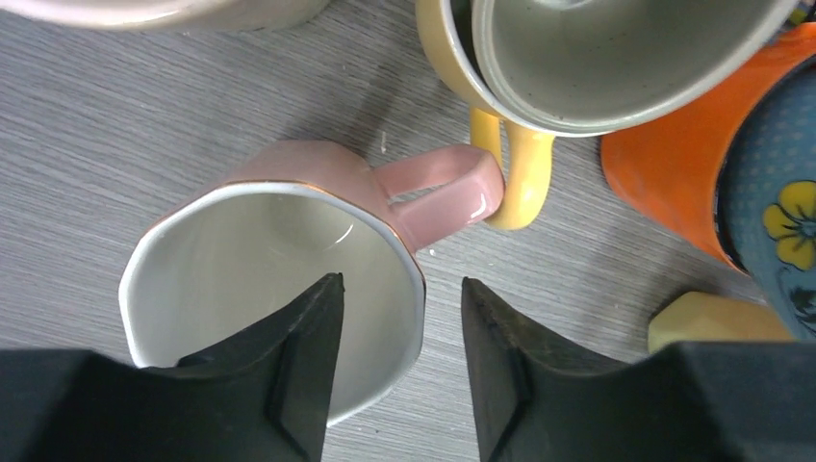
Is the pink mug at pixel (301, 218) to the left or right of the gripper in the image?
Left
If the pink mug at pixel (301, 218) were pushed to the light blue cup at pixel (766, 204), would it move closer to the viewer or farther from the viewer?
Closer
Taking the pink mug at pixel (301, 218) as the fixed target, in which direction, right or left, must the light blue cup at pixel (766, 204) travel within the frame?
Left
